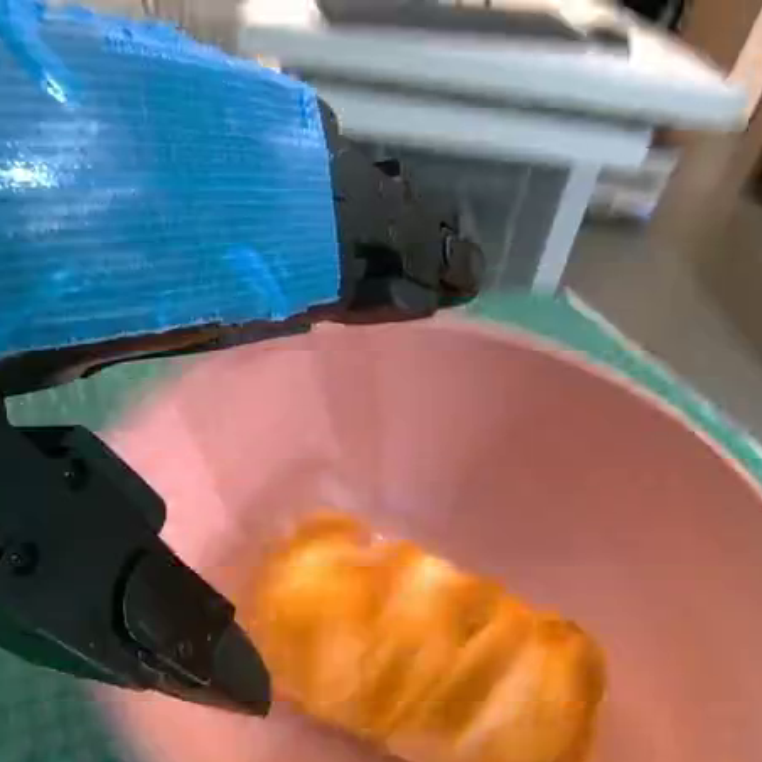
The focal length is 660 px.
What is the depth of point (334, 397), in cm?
24.9
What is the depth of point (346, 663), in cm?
17.9
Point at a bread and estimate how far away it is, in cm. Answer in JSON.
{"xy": [402, 649], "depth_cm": 18.0}
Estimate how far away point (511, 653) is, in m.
0.178
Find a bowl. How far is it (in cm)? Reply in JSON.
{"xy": [476, 439], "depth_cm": 25.8}
